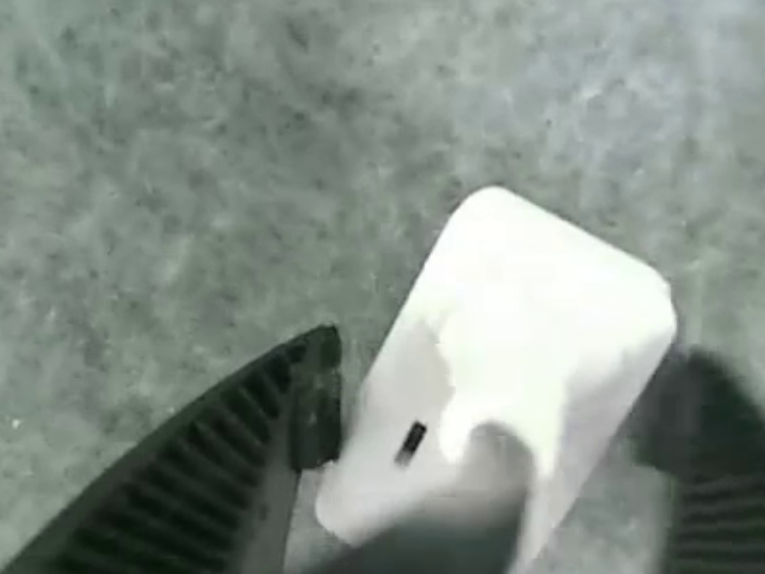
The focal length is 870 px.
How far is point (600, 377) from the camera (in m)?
0.11
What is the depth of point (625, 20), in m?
0.12
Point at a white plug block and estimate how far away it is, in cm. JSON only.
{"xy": [518, 327], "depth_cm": 11.5}
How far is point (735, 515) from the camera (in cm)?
9.2
